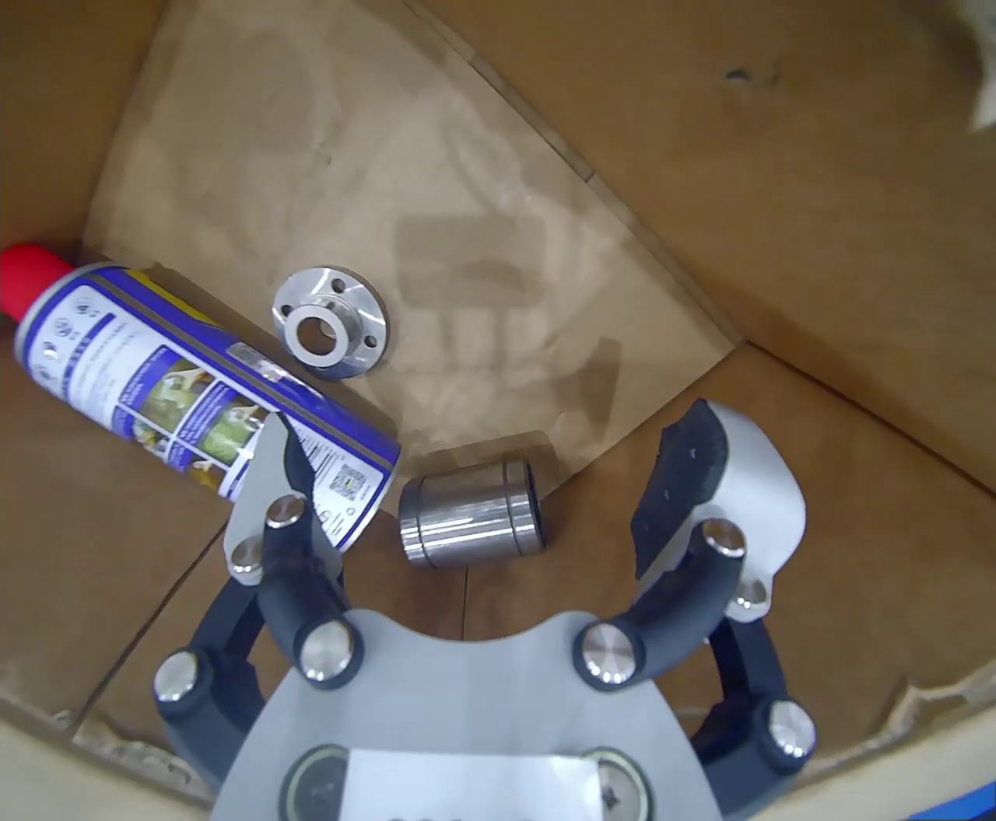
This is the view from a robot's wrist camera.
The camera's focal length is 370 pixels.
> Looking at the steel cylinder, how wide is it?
It's about 49 millimetres across.
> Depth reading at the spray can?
Roughly 144 millimetres.
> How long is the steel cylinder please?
72 millimetres.
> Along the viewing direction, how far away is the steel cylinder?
183 millimetres or so.
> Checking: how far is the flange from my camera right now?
I'd say 167 millimetres.
